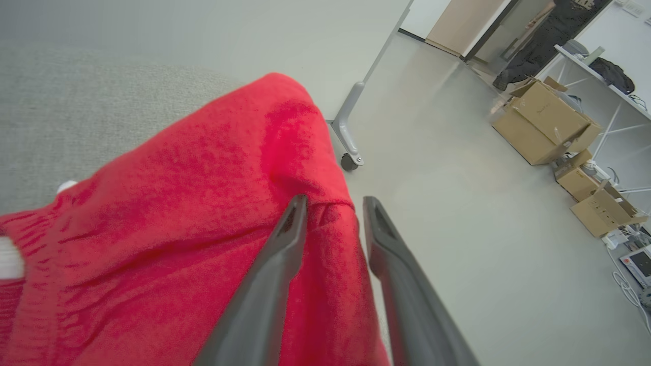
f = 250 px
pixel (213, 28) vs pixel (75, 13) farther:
pixel (213, 28)
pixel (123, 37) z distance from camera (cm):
43.1
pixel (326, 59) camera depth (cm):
67.6
